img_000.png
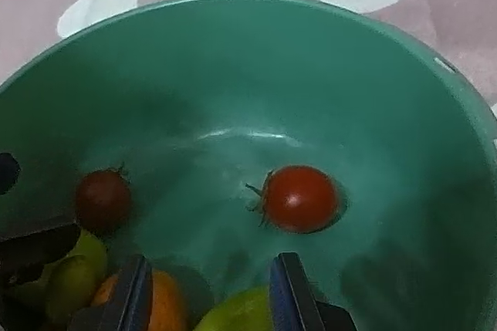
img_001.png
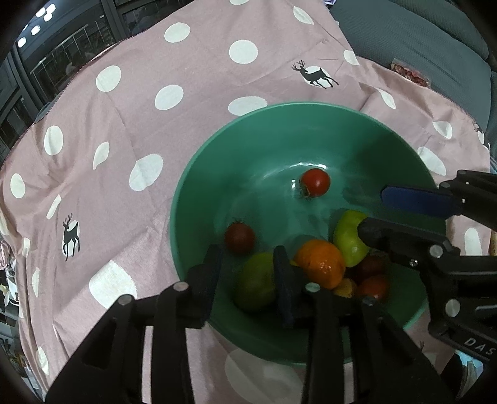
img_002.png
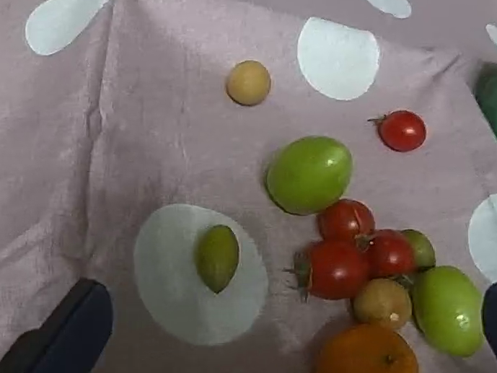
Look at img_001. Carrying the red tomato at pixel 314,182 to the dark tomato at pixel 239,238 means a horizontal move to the left in the frame.
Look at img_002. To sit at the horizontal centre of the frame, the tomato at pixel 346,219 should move left.
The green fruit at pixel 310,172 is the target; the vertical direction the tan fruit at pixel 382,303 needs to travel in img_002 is up.
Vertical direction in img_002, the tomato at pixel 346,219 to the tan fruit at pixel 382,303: down.
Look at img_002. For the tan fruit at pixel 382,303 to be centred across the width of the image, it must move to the left.
